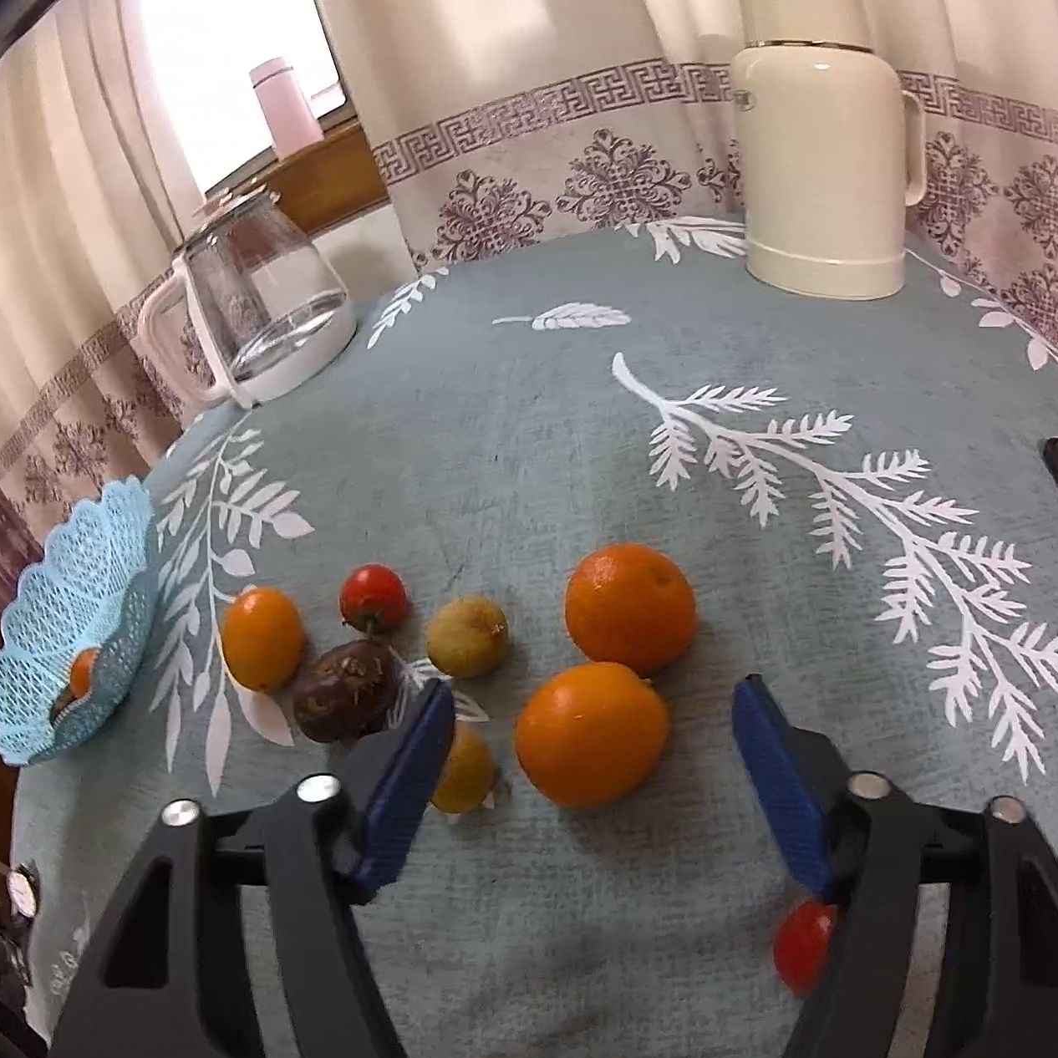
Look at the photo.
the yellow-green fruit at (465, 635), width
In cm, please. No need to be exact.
3 cm
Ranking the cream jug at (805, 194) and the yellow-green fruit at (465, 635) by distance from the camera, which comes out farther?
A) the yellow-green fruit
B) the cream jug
B) the cream jug
